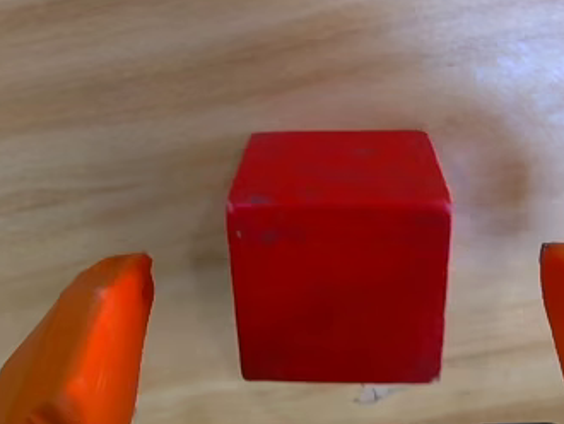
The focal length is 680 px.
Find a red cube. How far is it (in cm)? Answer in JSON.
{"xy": [340, 252], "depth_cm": 12.1}
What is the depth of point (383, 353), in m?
0.130
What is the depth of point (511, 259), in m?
0.166
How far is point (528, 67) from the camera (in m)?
0.145
